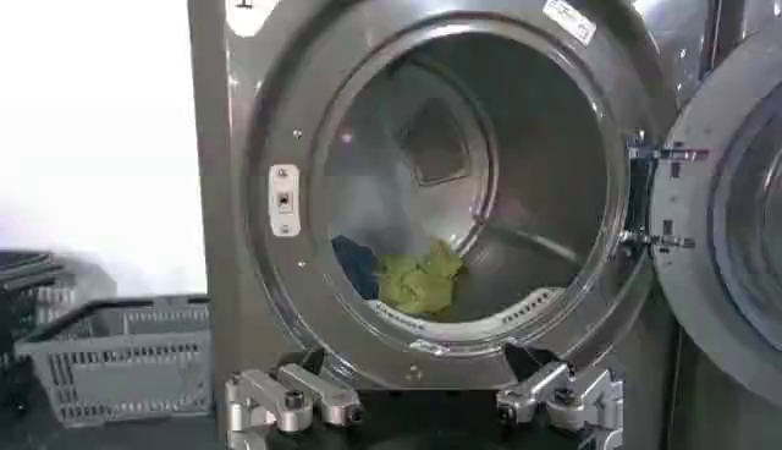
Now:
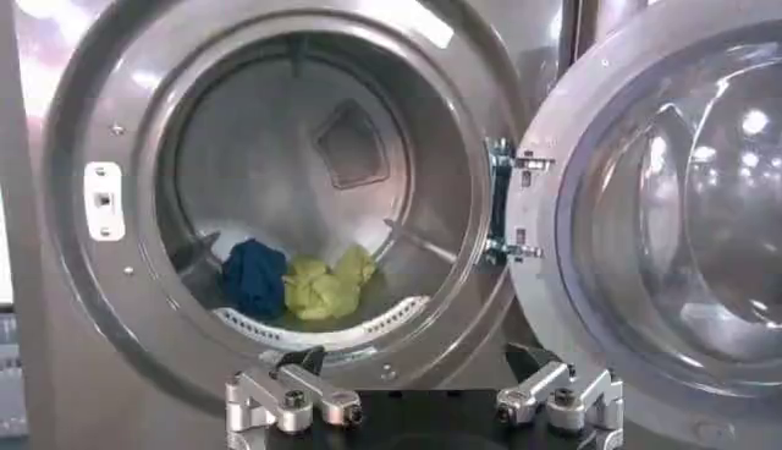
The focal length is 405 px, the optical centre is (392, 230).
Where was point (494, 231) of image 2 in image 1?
[628, 223]
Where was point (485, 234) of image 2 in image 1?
[622, 225]
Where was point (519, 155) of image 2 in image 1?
[668, 147]
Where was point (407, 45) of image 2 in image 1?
[551, 43]
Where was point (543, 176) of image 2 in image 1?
[693, 167]
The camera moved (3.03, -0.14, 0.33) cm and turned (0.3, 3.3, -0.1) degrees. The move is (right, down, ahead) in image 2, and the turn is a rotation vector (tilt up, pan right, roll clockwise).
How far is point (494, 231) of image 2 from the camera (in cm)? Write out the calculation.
Match in image 1: (628, 223)
Lens distortion: small
Corrected for the turn = (628, 223) rotated by (-0.3, -3.3, 0.1) degrees = (598, 226)
Parallax in x = 598 - 494 = 104 px
Pixels from centre = 598 - 392 = 206 px
Depth = (focal length * move right - pixels from centre * move ahead) / parallax = (405 * 3.03 - 206 * 0.33) / 104 = (1227.15 - 67.98) / 104 = 1159.17 / 104 = 11.1 cm
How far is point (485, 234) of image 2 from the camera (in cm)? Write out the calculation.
Match in image 1: (622, 225)
Lens distortion: small
Corrected for the turn = (622, 225) rotated by (-0.3, -3.3, 0.1) degrees = (592, 228)
Parallax in x = 592 - 485 = 107 px
Pixels from centre = 592 - 392 = 200 px
Depth = (focal length * move right - pixels from centre * move ahead) / parallax = (405 * 3.03 - 200 * 0.33) / 107 = (1227.15 - 66) / 107 = 1161.15 / 107 = 10.9 cm
